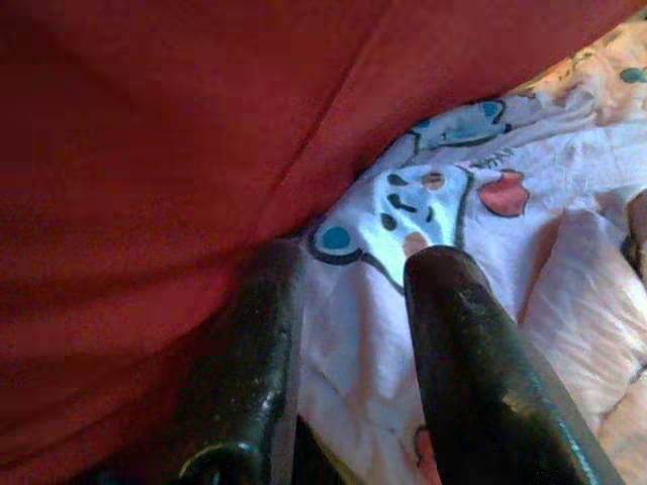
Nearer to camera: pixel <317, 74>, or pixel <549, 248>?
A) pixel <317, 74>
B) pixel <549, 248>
A)

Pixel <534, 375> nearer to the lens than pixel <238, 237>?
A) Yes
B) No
A)

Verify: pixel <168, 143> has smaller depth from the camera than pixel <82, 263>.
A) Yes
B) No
A)

